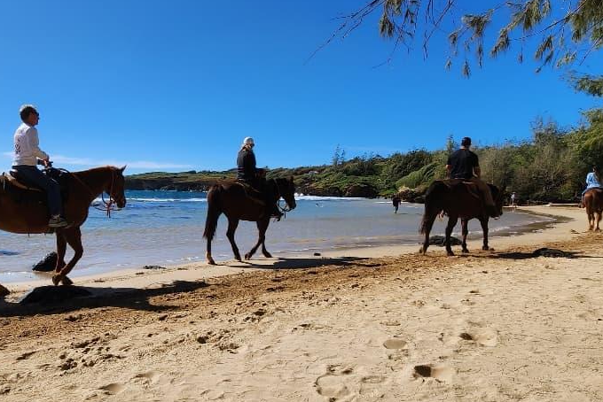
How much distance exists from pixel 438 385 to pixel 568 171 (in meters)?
50.2

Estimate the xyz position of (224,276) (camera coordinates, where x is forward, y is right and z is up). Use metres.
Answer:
(8.01, -1.53, -1.43)

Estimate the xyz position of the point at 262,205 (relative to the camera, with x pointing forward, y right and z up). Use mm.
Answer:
(10900, -1100, -123)

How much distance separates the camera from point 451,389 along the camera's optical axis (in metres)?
3.10

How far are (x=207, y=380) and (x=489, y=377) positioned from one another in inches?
75.8

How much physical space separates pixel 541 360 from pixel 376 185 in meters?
78.4

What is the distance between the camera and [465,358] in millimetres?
3676

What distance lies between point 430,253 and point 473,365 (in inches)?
334

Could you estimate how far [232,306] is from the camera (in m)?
5.44

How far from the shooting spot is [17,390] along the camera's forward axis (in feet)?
8.80

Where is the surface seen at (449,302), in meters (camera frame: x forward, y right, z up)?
(5.68, 1.64, -1.21)

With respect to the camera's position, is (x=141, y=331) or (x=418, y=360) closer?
(x=418, y=360)

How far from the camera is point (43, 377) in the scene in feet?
9.56

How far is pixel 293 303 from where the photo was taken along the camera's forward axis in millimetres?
5621

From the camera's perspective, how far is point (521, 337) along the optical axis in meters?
4.25

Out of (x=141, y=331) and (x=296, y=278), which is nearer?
(x=141, y=331)

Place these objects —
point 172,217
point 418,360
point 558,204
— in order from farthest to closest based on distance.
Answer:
1. point 558,204
2. point 172,217
3. point 418,360

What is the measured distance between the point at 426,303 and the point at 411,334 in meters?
1.42

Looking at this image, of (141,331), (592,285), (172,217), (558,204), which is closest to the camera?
(141,331)

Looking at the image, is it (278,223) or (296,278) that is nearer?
(296,278)

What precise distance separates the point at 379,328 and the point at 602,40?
4.52 m

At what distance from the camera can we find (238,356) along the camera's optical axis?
11.7ft

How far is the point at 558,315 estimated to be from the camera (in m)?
5.05
